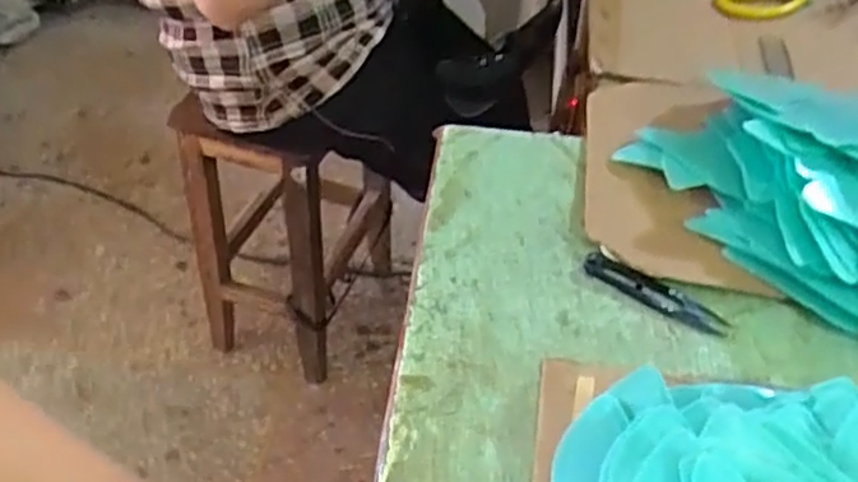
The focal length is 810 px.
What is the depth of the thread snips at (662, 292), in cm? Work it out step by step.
Endpoints: (586, 257), (728, 334)
Actual size ~ 10.7 cm
Size in pixels = sqrt((728 - 586)**2 + (334 - 257)**2) = 162 px
Depth = focal length * actual size / size in pixels = 810 * 10.7 / 162 = 53.5 cm
